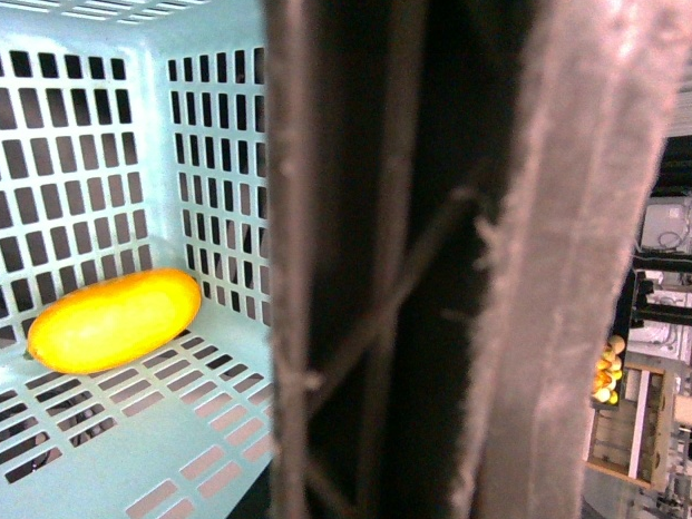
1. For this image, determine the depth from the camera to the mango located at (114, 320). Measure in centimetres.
The mango located at (114, 320) is at a depth of 28.9 cm.
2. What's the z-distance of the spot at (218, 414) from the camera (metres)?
The estimated depth of the spot at (218, 414) from the camera is 0.266 m.
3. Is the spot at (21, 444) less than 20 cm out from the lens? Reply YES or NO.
NO
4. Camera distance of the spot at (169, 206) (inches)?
The distance from the camera to the spot at (169, 206) is 13.5 in.
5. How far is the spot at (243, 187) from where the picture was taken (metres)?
The spot at (243, 187) has a depth from the camera of 0.295 m.
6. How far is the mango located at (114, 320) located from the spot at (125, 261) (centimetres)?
The direct distance between the mango located at (114, 320) and the spot at (125, 261) works out to 6.3 cm.
